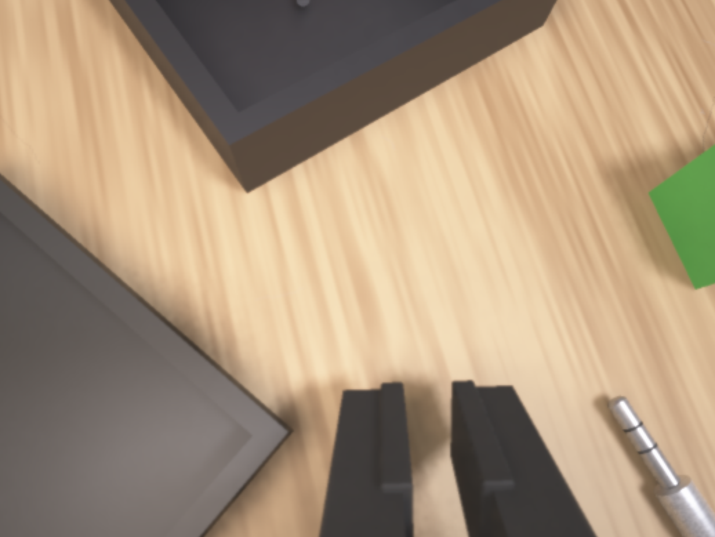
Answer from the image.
Prompt: What is the tray at (347,10)'s position relative to the fingertips, in the tool frame? Round it.
Response: 3 centimeters left, 12 centimeters up and 10 centimeters forward in the hand's frame.

Prompt: What is the spot at (507,68)'s position relative to the fingertips, in the tool frame? Round it.
Response: 4 centimeters right, 10 centimeters up and 10 centimeters forward in the hand's frame.

Prompt: What is the plug at (678,494)'s position relative to the fingertips, in the tool frame? Round it.
Response: 8 centimeters right, 3 centimeters down and 1 centimeter forward in the hand's frame.

Prompt: What is the spot at (340,318)'s position relative to the fingertips, in the tool frame? Round it.
Response: 3 centimeters left, 2 centimeters up and 4 centimeters forward in the hand's frame.

Prompt: What is the spot at (195,423)'s position relative to the fingertips, in the tool frame? Round it.
Response: 7 centimeters left, 1 centimeter down and 1 centimeter forward in the hand's frame.

